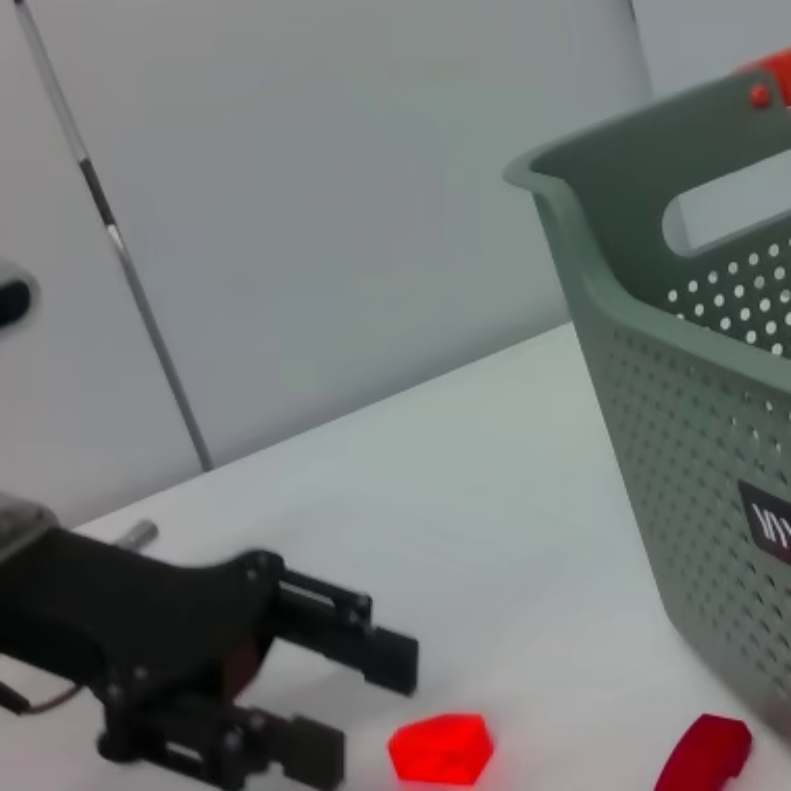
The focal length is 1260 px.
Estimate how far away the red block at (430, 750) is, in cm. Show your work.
Physical span ≈ 3.8 cm
Edges: (390, 750), (492, 750)
Span in pixels = 492 - 390 = 102 px
Distance = focal length · physical span / span in pixels = 1260 · 3.8 / 102 = 46.9 cm
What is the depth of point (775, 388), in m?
0.30
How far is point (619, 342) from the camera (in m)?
0.42
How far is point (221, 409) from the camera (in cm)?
86.0
